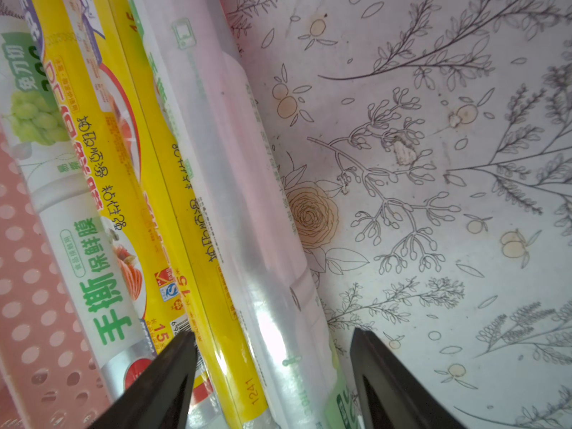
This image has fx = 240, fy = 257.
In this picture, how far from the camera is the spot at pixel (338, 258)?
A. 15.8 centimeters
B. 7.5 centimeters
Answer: A
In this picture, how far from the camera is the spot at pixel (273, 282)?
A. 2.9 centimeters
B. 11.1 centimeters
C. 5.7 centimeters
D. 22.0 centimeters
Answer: B
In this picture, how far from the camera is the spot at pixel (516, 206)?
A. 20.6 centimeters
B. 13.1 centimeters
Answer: B
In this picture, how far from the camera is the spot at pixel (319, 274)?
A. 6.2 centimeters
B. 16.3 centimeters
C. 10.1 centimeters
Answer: B
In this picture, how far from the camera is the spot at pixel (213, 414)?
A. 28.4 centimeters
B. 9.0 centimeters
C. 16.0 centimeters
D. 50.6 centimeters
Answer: C
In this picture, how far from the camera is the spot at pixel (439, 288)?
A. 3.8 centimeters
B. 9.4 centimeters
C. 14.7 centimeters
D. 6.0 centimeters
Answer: C
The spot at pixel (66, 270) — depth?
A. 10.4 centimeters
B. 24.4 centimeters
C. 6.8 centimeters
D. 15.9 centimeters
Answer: D
